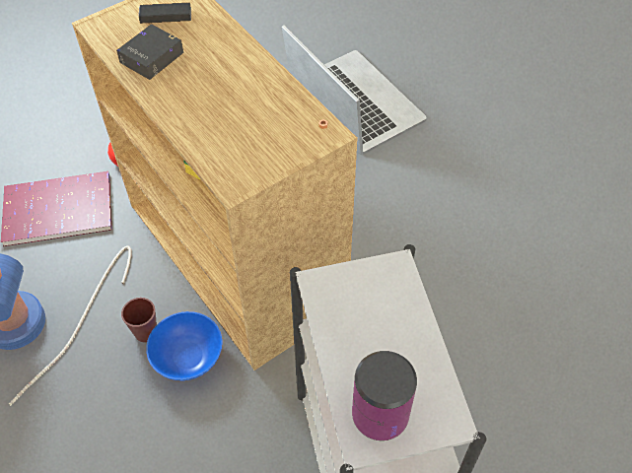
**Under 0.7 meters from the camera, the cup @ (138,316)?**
no

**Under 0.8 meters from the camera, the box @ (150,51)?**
no

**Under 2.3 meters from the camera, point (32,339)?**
yes

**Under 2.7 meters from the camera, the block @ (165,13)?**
yes

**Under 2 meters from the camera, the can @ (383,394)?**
yes

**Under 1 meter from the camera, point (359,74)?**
no

